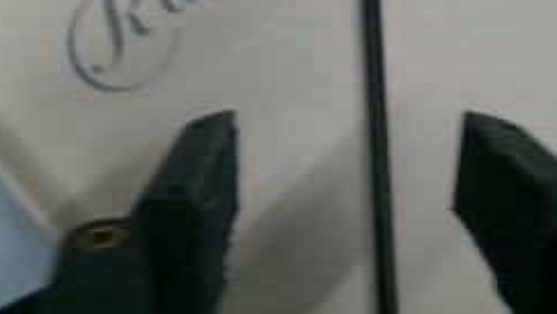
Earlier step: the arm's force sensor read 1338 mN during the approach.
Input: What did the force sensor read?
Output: The force sensor read 1338 mN.
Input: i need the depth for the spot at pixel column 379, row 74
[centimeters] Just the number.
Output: 15
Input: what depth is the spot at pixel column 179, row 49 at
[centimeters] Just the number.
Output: 14
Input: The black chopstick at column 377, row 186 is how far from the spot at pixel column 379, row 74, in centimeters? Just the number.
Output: 3
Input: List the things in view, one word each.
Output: Gripper, rod, lettering, surface
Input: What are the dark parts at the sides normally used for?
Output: Grasping and holding objects
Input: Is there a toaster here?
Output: No, there's no toaster.
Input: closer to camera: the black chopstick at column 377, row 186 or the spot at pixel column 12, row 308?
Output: spot at pixel column 12, row 308
